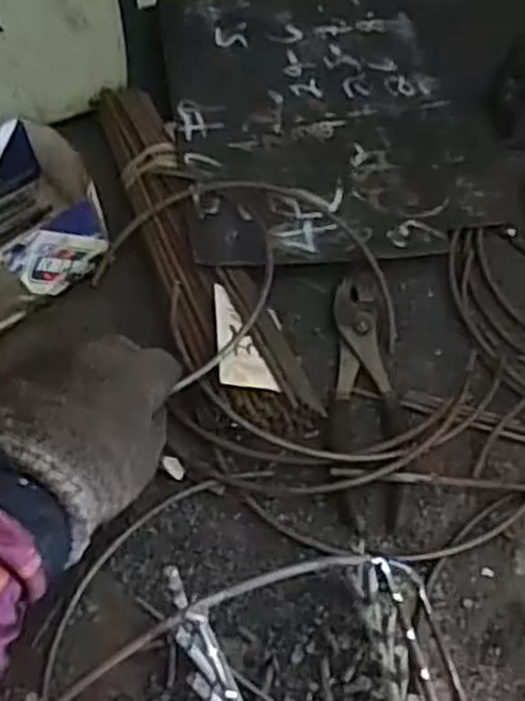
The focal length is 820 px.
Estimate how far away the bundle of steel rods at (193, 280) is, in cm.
61.9
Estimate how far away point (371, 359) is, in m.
0.552
